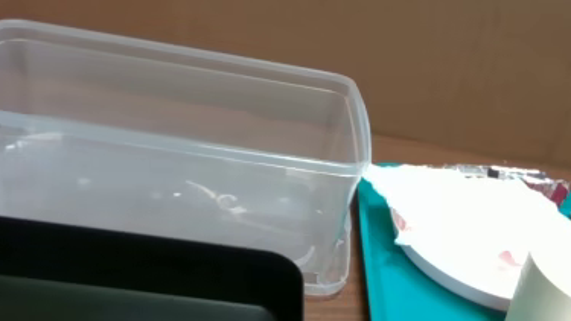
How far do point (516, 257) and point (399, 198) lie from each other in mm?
113

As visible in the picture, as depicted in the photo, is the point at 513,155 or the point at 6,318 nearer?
the point at 6,318

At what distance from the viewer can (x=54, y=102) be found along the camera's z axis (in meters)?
0.478

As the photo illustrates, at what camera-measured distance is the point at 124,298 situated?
31.9cm

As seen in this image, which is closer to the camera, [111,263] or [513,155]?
[111,263]

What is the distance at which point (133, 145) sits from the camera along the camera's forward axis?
29.9 centimetres

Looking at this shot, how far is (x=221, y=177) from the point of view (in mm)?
313

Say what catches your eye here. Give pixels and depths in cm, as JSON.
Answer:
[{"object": "tub", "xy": [122, 145], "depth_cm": 29.8}]

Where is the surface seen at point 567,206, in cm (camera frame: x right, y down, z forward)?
(30.2, 4.9, 50.6)

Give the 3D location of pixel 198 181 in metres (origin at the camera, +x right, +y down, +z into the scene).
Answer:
(-0.054, 0.014, 0.318)

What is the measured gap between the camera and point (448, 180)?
41.6cm

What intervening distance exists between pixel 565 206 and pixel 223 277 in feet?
1.275

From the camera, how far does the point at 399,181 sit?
413 mm

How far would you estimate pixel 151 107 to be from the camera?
1.559ft

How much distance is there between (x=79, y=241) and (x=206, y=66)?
7.90 inches

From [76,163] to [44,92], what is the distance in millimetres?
191

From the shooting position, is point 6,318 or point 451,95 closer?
point 6,318

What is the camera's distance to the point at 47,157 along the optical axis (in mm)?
317
